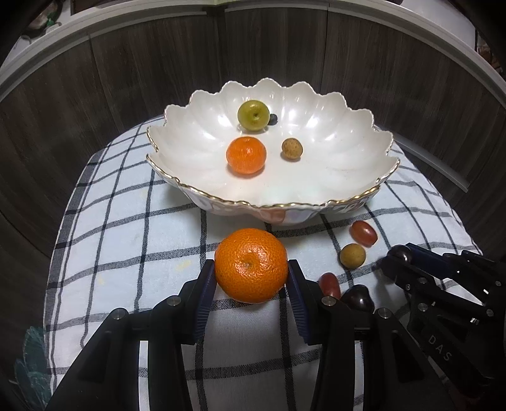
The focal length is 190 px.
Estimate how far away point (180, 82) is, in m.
0.485
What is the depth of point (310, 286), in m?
0.087
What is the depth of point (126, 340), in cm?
5.2
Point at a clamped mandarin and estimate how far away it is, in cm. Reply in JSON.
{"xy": [251, 265], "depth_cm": 10.3}
